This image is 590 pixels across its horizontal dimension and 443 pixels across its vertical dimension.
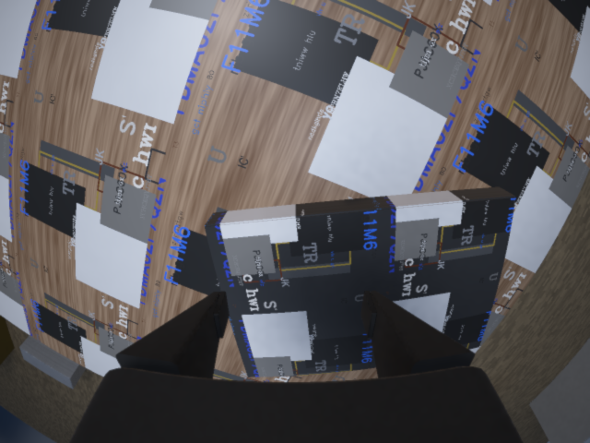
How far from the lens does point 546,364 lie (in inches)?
61.83

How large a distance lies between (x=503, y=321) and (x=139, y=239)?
1.799 meters

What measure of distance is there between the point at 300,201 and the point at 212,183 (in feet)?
0.224

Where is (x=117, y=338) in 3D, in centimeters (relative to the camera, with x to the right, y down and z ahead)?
(-20.7, 13.6, 29.7)

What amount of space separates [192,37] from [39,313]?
38.4 centimetres

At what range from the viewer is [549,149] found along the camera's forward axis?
20.6cm

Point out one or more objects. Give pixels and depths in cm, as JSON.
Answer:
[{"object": "book", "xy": [346, 253], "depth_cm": 21.9}]

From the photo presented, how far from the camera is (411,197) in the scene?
8.58 inches

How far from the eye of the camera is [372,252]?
0.218 metres

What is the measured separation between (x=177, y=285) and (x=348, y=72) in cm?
22.9

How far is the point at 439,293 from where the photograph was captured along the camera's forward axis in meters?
0.233

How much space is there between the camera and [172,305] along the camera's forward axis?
0.896 feet

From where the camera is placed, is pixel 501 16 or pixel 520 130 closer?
pixel 501 16

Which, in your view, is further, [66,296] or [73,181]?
[66,296]

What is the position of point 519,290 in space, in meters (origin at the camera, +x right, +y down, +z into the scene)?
(0.245, 0.075, 0.266)

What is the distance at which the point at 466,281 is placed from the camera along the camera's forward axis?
0.229 m

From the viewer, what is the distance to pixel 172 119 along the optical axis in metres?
0.207

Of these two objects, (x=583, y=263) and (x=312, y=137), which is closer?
(x=312, y=137)
